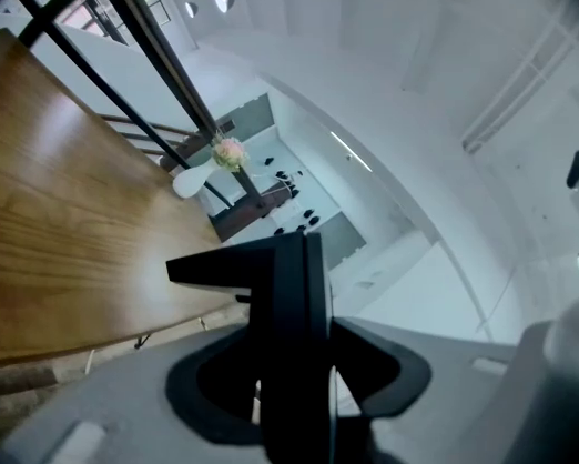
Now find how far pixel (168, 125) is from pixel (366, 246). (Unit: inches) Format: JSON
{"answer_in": 188.3}
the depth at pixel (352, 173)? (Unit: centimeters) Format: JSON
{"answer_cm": 419.5}
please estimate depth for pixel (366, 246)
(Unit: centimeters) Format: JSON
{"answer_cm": 420.0}
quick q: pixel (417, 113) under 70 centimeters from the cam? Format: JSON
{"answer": false}
